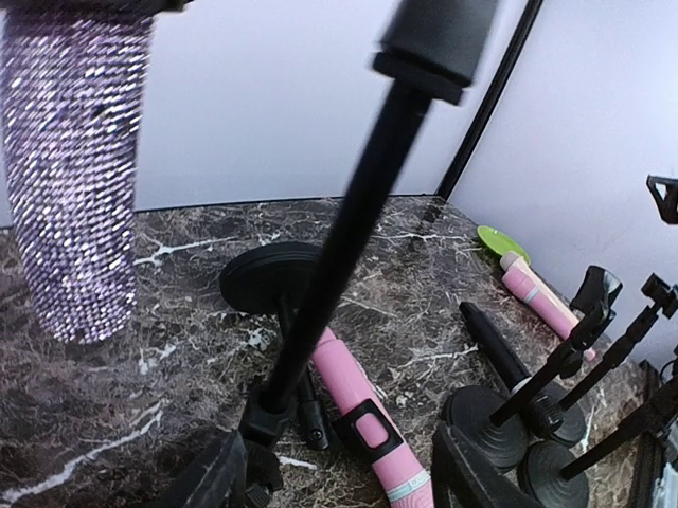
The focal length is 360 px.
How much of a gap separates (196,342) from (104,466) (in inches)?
5.83

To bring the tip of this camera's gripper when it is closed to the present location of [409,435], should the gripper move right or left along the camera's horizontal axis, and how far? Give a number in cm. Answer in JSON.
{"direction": "right", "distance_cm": 7.4}

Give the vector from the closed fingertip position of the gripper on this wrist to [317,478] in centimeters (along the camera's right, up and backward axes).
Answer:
(-1.3, -12.4, -16.0)

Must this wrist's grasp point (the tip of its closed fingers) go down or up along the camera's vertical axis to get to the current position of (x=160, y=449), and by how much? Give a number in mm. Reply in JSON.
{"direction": "down", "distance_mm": 92}

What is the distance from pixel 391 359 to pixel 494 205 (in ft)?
2.258

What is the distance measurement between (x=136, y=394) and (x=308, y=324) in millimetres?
236

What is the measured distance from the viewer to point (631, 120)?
598mm

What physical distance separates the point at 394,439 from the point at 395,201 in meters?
0.606

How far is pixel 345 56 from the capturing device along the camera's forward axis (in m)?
0.525

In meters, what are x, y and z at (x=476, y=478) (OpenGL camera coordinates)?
(0.031, -0.047, -0.063)

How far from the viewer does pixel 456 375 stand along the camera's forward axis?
404 mm

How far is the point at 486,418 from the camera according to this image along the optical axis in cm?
33.2

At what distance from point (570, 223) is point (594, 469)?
2.012 ft

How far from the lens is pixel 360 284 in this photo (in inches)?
19.28

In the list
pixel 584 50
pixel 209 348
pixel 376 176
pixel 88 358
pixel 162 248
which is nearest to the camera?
pixel 376 176

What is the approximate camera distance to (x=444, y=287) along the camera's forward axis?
561mm

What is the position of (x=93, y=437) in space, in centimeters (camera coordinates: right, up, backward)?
(-17.7, -13.6, -20.9)

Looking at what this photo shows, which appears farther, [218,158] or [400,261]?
[400,261]

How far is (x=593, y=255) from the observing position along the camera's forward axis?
2.367 ft

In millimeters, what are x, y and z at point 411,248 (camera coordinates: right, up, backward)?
(144, 14, -634)

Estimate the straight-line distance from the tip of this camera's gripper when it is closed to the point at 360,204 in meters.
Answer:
0.067

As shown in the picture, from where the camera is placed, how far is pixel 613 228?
26.60 inches

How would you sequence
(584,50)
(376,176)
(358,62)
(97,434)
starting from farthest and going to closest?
1. (584,50)
2. (358,62)
3. (97,434)
4. (376,176)

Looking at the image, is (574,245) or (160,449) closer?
(160,449)

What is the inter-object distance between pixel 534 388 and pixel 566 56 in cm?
83.8

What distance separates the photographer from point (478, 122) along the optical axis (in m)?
0.880

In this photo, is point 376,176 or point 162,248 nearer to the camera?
point 376,176
